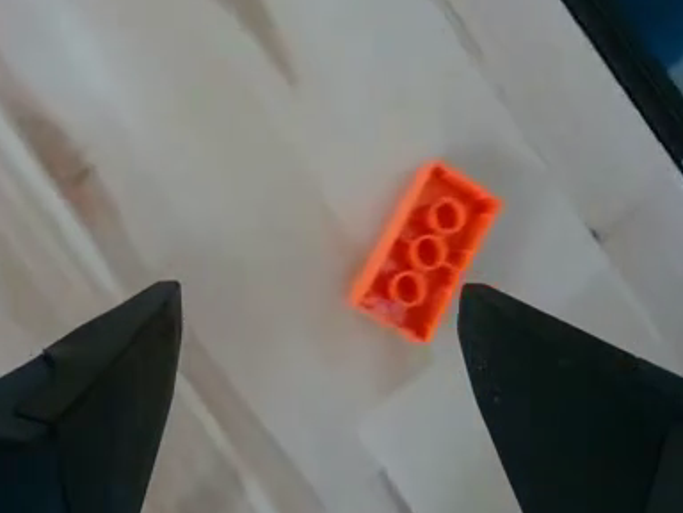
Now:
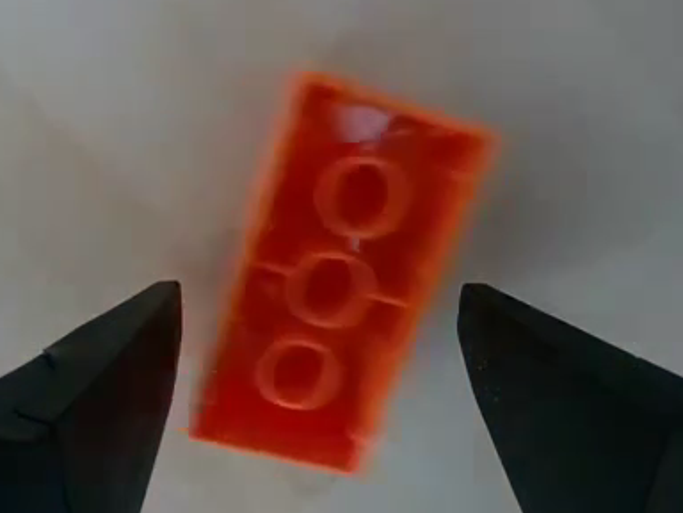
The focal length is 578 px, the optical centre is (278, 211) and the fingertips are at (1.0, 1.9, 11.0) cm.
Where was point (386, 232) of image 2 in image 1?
[456, 231]
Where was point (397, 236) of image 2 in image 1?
[459, 233]
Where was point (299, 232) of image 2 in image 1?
[419, 228]
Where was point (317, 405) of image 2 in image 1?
[416, 304]
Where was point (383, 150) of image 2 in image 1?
[460, 193]
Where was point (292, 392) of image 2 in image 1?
[406, 297]
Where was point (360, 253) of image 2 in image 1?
[444, 239]
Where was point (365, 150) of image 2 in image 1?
[453, 192]
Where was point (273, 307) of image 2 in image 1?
[402, 257]
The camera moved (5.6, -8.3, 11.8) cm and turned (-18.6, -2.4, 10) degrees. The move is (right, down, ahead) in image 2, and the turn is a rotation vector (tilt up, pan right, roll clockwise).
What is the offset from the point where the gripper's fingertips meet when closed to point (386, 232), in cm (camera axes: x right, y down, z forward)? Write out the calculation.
Match in image 1: (456, 231)
Lens distortion: small
Corrected for the turn = (456, 231) rotated by (18.6, 2.4, -10) degrees = (477, 2)
Disparity in y = 2 - 232 = -230 px
Pixels from centre = 2 - 211 = -209 px
Depth = (focal length * move down - pixels from centre * move ahead) / disparity = (578 * (-8.3) - (-209) * 11.8) / (-230) = (-4797.4 - (-2466.2)) / (-230) = -2331.2 / (-230) = 10.1 cm
Right of the camera = (x - centre x) * depth / focal length = (386 - 278) * 10.1 / 578 = 1.9 cm
Down from the camera = (y - centre y) * depth / focal length = (232 - 211) * 10.1 / 578 = 0.4 cm
From the fingertips = (right, down, depth) - fingertips = (1.9, 0.4, 10.1) - (1.0, 1.9, 11.0) = (0.9, -1.5, -0.9) cm
Would the fingertips close on that exact spot? maybe
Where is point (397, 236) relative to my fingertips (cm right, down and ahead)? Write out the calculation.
Match in image 1: (459, 233)
Lens distortion: small
Corrected for the turn = (459, 233) rotated by (18.6, 2.4, -10) degrees = (480, 3)
Disparity in y = 3 - 236 = -233 px
Pixels from centre = 3 - 211 = -208 px
Depth = (focal length * move down - pixels from centre * move ahead) / disparity = (578 * (-8.3) - (-208) * 11.8) / (-233) = (-4797.4 - (-2454.4)) / (-233) = -2343 / (-233) = 10.1 cm
Right of the camera = (x - centre x) * depth / focal length = (397 - 278) * 10.1 / 578 = 2.1 cm
Down from the camera = (y - centre y) * depth / focal length = (236 - 211) * 10.1 / 578 = 0.4 cm
From the fingertips = (right, down, depth) - fingertips = (2.1, 0.4, 10.1) - (1.0, 1.9, 11.0) = (1.1, -1.5, -0.9) cm
Would the fingertips close on that exact spot? maybe
